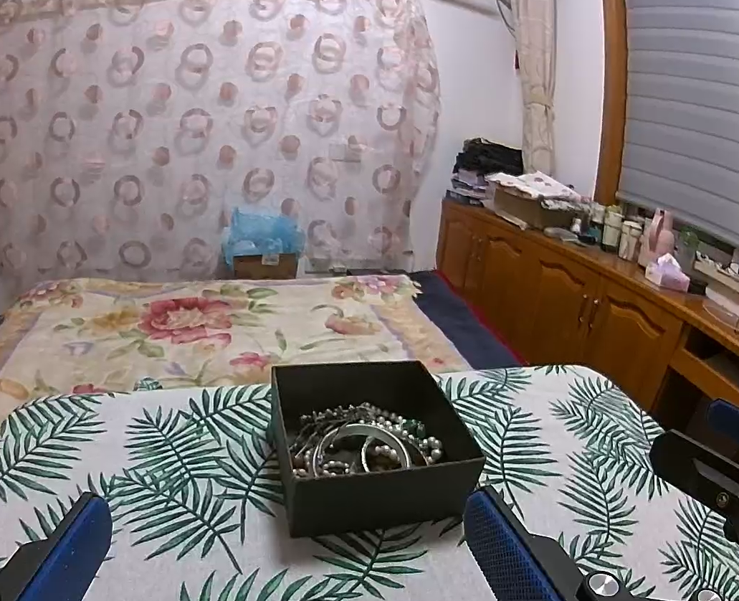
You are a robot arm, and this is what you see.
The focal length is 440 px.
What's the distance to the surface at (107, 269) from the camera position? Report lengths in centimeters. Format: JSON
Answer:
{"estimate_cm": 188.7}
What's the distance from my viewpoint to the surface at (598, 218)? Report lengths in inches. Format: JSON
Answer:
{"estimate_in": 70.3}
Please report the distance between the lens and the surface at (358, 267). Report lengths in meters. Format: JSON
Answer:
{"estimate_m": 2.324}
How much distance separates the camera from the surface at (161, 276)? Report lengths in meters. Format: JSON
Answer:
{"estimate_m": 2.012}
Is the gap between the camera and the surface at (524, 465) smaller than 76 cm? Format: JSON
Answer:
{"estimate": true}
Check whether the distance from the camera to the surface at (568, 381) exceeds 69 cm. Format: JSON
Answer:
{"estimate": false}
